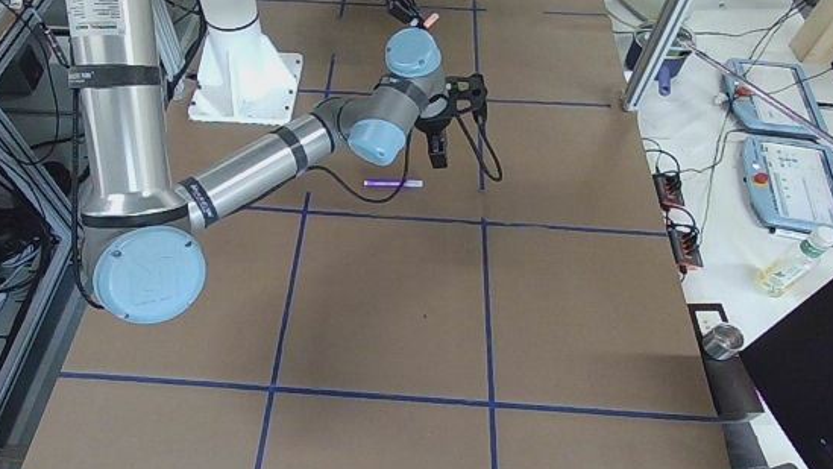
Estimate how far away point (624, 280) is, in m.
1.16
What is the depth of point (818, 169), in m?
1.44
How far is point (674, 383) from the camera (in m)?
1.03
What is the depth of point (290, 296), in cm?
113.1
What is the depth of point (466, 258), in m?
1.19
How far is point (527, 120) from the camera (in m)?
1.42
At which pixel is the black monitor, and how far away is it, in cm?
(807, 371), 85.8 cm
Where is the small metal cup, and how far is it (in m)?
(722, 342), 1.086 m
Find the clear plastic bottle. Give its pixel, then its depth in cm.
(777, 276), 120.8 cm
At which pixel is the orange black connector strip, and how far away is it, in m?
(686, 242), 1.280 m
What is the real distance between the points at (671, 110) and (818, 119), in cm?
38.0
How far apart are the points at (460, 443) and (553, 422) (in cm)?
17.0
